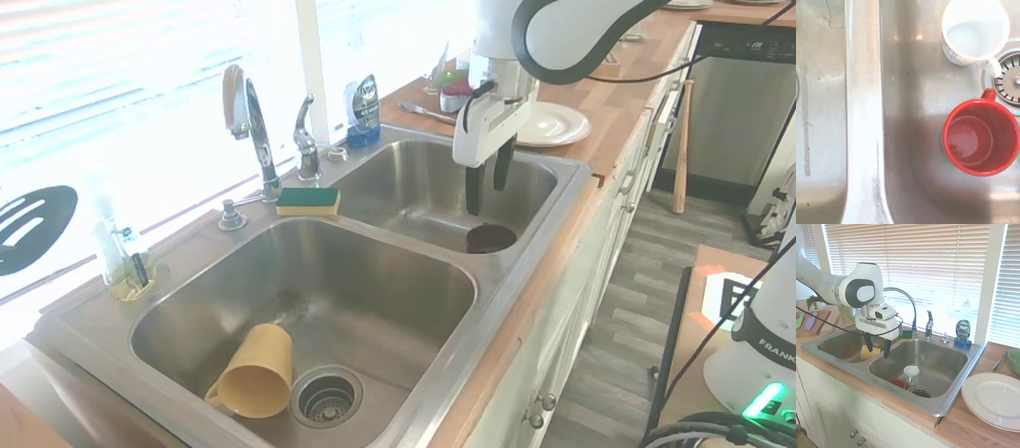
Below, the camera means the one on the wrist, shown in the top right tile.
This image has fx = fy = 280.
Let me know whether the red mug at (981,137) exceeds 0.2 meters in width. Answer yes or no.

no

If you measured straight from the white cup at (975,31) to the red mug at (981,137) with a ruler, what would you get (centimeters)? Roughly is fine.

Roughly 16 centimeters.

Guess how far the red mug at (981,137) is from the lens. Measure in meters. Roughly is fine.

Around 0.42 meters.

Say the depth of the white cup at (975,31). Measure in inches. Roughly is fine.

It's about 16 inches away.

